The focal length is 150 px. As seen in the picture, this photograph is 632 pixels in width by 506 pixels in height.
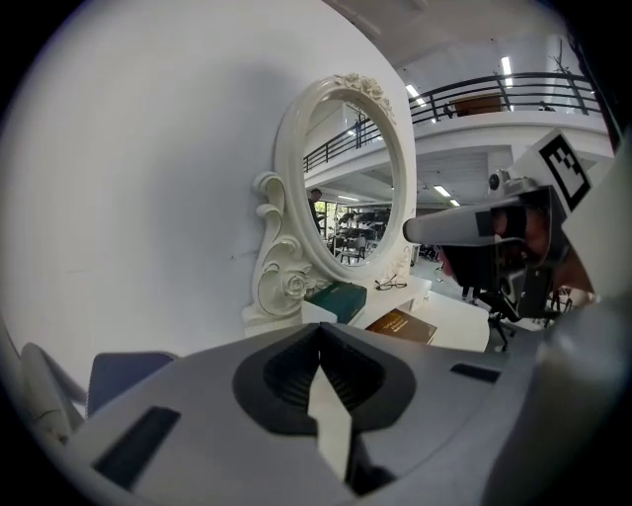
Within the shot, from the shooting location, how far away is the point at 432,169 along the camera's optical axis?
114.63 inches

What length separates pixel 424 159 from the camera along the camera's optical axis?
2.31m

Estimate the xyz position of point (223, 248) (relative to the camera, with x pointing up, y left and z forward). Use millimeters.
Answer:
(6, 182, 266)

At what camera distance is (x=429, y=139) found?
1815mm

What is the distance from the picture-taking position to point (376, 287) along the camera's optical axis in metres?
0.53

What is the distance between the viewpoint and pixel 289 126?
25.8 cm

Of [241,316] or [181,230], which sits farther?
[241,316]

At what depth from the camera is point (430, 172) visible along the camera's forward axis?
3.12 metres

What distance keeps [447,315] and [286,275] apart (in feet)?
2.05

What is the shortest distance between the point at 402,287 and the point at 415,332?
0.23 metres

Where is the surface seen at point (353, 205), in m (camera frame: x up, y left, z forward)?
(1.371, -1.068, 4.207)

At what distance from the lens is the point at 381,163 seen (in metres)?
2.80

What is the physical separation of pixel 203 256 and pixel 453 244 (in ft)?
1.19

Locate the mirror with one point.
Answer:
[346,203]

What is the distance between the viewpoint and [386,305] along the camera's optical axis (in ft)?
1.38

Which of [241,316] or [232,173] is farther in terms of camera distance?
[241,316]

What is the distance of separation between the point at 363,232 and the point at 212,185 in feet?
13.26

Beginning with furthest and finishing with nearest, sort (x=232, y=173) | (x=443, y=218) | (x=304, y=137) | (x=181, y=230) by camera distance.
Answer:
(x=304, y=137)
(x=232, y=173)
(x=181, y=230)
(x=443, y=218)
